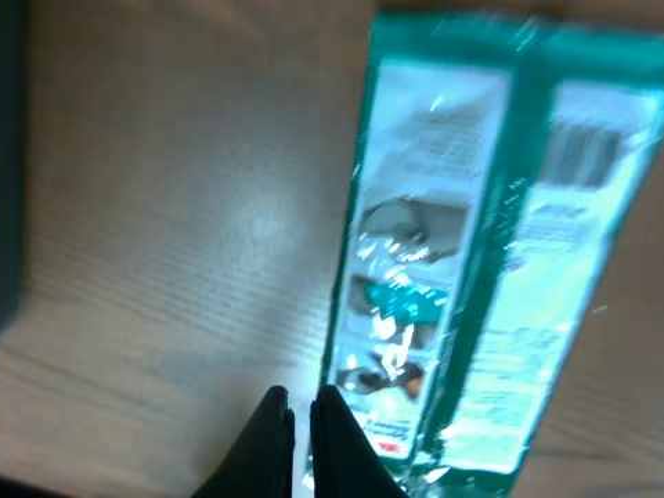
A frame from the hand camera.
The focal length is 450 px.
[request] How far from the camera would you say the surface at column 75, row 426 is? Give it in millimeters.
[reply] 331
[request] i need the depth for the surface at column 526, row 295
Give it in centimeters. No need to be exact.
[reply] 25
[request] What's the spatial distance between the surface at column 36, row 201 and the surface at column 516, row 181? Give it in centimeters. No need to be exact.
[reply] 27
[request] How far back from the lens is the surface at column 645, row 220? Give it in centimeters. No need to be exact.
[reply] 24
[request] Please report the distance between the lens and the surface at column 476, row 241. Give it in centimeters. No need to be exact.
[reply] 23
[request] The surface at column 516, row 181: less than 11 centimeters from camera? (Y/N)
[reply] N
